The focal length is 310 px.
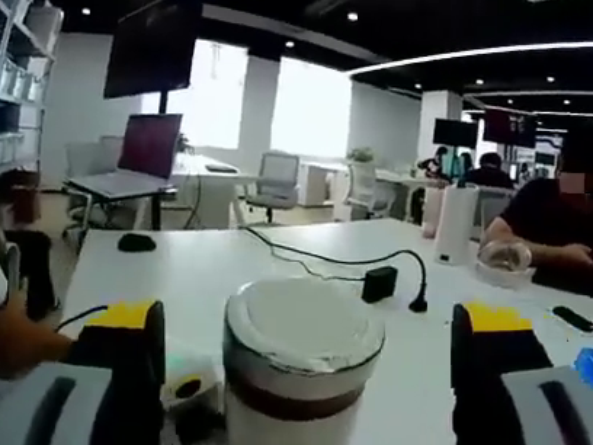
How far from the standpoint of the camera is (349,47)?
177.76 inches

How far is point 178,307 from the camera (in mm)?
485

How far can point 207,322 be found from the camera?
46.1 centimetres

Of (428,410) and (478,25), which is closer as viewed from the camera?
(428,410)

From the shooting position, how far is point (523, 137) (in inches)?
89.47

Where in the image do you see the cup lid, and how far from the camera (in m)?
(303, 332), 0.100 m

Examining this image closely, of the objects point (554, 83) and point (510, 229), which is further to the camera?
point (554, 83)

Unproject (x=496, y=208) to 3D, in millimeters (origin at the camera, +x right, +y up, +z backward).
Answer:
(997, 29, -1303)

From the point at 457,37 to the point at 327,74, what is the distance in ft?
8.68

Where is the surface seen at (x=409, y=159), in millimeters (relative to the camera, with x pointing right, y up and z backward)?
(2460, 1325, -6257)

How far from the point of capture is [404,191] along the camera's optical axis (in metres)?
3.74

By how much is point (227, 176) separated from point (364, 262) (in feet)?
6.32

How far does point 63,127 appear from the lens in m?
3.38

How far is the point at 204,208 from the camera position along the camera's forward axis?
2.69 meters

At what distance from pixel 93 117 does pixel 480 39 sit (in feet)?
19.05

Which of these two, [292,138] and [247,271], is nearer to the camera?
[247,271]

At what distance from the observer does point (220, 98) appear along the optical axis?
176.21 inches

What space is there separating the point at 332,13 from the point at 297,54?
1.50m
